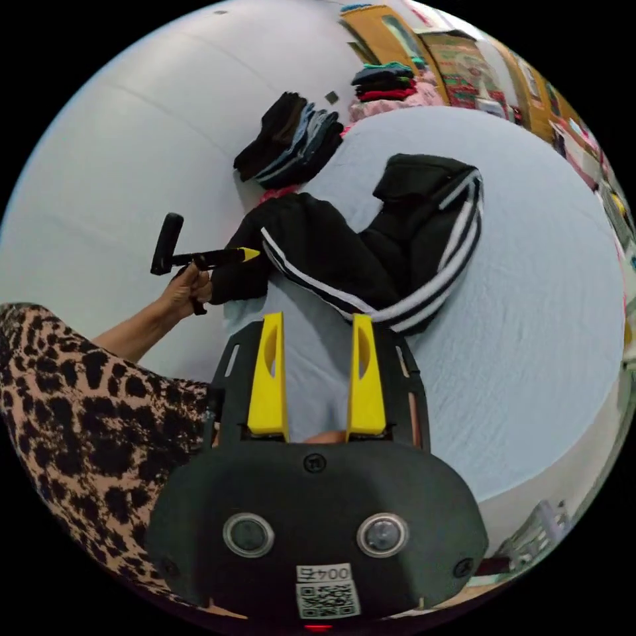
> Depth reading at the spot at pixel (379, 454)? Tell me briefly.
Approximately 4.6 cm.
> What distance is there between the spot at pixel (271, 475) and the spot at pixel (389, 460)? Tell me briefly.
Around 3.5 cm.
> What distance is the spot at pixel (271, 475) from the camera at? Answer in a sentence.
The camera is 4.1 cm from the spot at pixel (271, 475).
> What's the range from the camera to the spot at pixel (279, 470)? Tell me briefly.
4.2 cm, roughly.
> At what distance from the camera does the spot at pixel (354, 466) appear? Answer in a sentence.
The depth is 4.3 cm.
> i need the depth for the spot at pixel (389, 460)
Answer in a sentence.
I'd estimate 4.4 cm.
